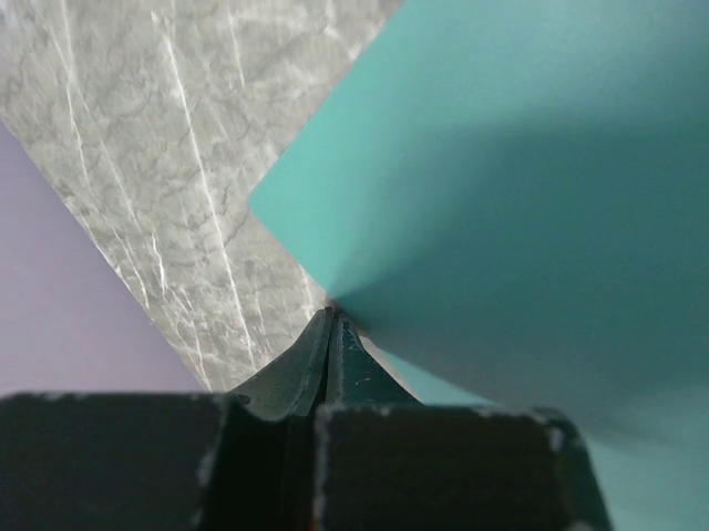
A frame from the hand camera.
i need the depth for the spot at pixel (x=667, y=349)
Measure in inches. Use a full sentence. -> The range from the camera to the spot at pixel (x=667, y=349) is 3.6 inches.
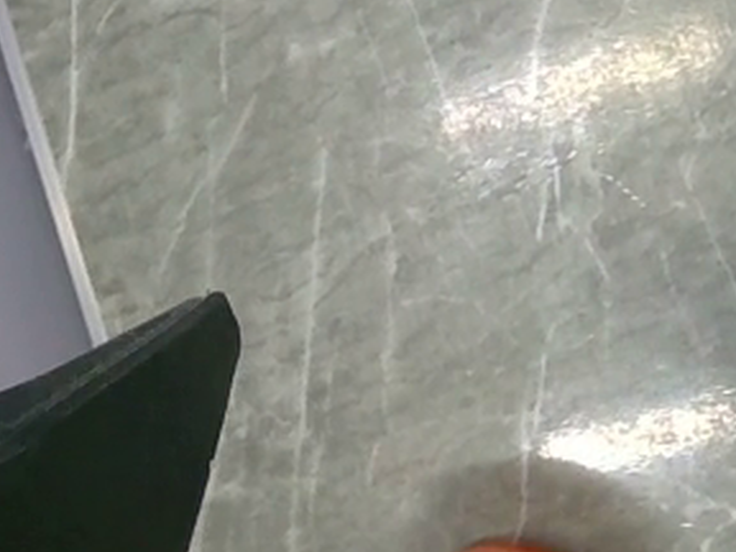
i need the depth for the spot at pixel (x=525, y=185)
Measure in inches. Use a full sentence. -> The range from the camera to the spot at pixel (x=525, y=185) is 16.3 inches.
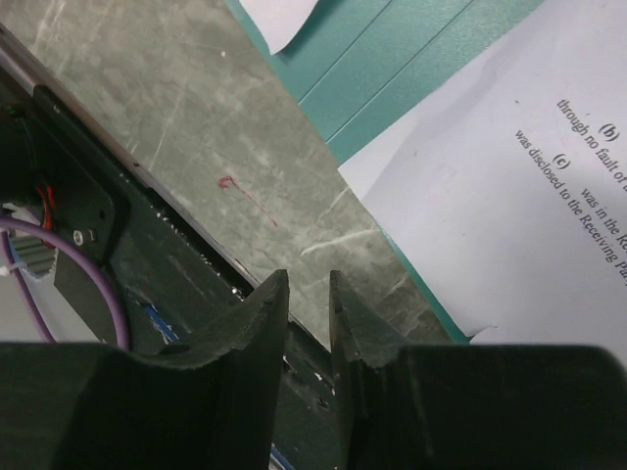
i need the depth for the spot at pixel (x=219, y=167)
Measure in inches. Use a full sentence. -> The range from the camera to the spot at pixel (x=219, y=167) is 7.5 inches.
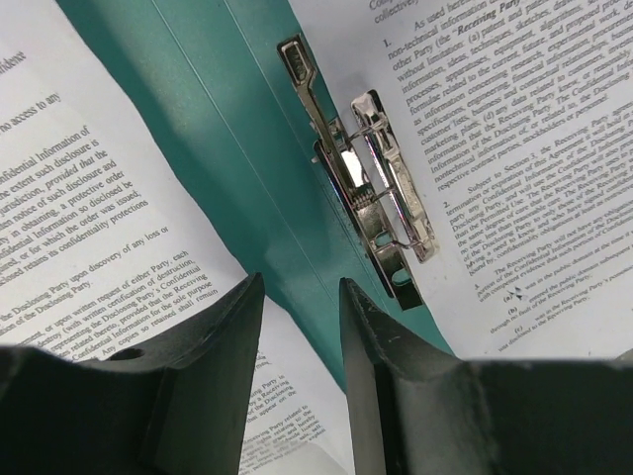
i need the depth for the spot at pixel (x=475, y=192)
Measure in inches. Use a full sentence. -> The range from the camera to the spot at pixel (x=475, y=192) is 6.7 inches.
